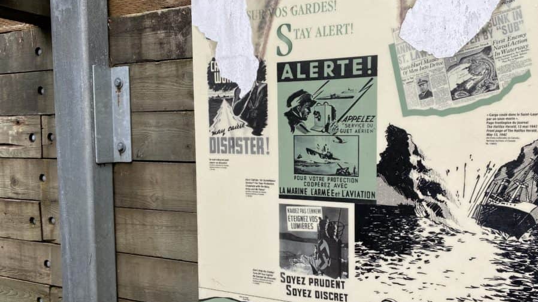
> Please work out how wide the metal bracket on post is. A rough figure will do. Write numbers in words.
twelve centimetres
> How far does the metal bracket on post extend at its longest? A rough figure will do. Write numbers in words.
thirty-one centimetres
